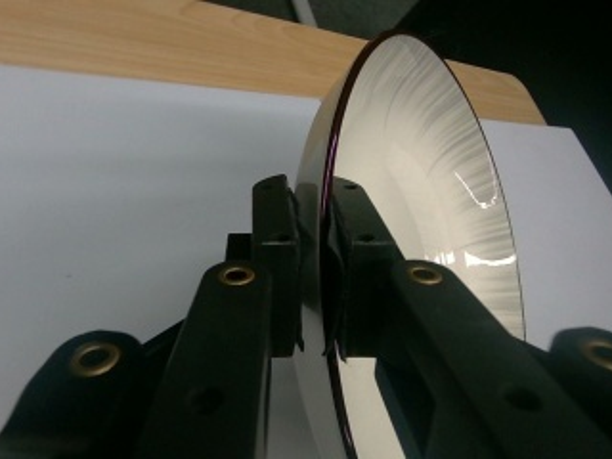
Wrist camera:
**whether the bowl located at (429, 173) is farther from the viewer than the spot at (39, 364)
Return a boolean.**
true

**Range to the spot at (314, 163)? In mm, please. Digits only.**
111

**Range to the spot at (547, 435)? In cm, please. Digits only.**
4.7

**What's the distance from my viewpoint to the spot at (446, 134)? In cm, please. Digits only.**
19.9

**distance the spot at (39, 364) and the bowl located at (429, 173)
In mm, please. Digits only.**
184

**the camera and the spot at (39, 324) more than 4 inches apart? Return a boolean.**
true

